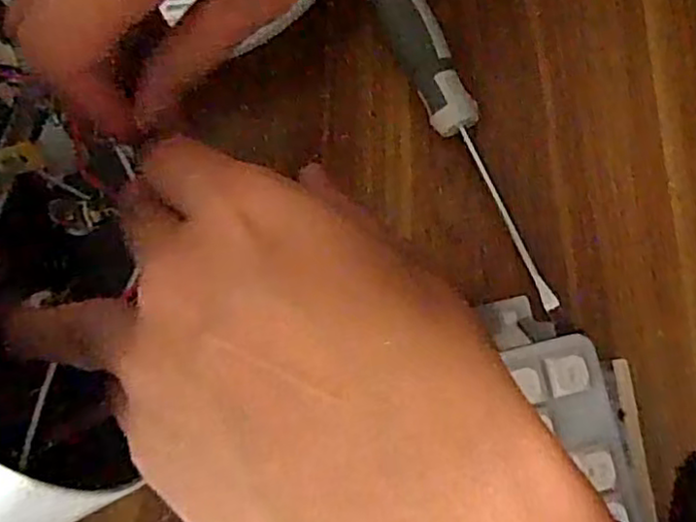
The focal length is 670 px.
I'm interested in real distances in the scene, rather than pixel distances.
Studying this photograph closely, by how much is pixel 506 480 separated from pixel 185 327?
80mm

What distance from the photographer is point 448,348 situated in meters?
0.145

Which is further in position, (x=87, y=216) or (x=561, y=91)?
(x=561, y=91)

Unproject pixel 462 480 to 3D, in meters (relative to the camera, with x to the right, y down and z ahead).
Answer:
(0.022, 0.039, 0.129)

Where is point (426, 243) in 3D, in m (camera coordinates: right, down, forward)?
(0.039, -0.009, 0.325)

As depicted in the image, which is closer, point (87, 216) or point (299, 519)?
point (299, 519)

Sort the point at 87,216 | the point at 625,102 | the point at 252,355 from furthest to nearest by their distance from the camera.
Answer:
1. the point at 625,102
2. the point at 87,216
3. the point at 252,355

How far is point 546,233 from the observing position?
0.314 m

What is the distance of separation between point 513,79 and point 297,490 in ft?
0.831

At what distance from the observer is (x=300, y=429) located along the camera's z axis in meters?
0.142

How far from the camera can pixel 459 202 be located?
12.79 inches

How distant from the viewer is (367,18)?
0.325m

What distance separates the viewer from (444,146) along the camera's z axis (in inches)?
12.90

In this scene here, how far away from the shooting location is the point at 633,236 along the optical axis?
309 mm

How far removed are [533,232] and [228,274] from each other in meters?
0.190

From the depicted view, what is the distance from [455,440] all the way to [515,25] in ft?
0.873

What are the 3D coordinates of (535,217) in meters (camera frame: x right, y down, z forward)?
(0.091, -0.020, 0.317)

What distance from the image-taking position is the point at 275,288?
16.0cm

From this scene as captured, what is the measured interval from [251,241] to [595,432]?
18.6cm

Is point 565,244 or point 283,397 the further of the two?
point 565,244

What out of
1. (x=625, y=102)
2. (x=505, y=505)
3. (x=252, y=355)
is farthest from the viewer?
(x=625, y=102)

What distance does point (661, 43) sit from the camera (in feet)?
1.042
